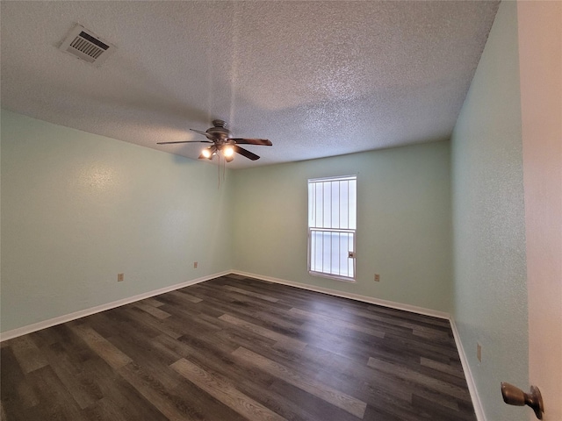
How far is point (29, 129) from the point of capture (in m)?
2.44

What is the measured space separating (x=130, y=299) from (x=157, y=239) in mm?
969

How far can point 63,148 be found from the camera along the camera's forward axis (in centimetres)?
269

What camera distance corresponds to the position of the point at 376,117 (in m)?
2.30

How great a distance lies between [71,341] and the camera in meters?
2.26

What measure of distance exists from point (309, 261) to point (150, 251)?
2.72 meters

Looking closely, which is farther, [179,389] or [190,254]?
[190,254]

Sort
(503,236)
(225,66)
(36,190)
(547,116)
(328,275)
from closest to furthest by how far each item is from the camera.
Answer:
1. (547,116)
2. (503,236)
3. (225,66)
4. (36,190)
5. (328,275)

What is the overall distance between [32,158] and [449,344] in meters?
5.02

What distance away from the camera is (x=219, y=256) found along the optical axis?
4.72m

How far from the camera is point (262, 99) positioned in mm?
1991

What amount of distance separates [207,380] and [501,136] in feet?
8.40

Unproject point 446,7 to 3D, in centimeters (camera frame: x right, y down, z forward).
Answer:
(84, -103, 110)

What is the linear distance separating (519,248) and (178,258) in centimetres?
424

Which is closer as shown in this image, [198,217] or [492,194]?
[492,194]

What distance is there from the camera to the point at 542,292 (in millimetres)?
501

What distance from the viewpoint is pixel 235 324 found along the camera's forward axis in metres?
2.64

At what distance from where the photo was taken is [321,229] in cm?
391

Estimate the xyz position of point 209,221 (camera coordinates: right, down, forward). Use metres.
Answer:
(-1.49, 0.23, 4.51)

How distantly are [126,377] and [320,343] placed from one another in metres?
1.78

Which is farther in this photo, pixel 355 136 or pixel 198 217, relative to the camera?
pixel 198 217

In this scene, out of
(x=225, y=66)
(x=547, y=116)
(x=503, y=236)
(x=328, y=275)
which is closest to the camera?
(x=547, y=116)

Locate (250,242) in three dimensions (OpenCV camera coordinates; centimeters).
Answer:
(-67, 70, 474)
